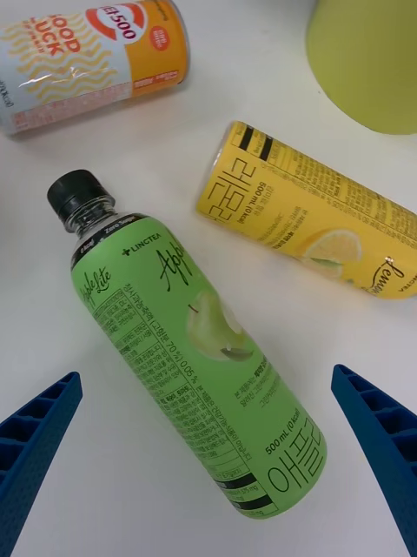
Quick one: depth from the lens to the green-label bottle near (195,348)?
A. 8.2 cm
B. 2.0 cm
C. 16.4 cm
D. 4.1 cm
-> C
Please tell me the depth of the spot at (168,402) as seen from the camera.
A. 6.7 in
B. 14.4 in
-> A
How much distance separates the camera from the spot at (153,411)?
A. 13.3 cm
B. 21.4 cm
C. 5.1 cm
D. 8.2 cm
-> B
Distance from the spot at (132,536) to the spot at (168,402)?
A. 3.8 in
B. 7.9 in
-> A
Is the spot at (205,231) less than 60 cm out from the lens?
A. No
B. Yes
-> B
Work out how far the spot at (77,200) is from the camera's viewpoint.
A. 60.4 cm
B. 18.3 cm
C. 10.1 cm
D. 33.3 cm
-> B
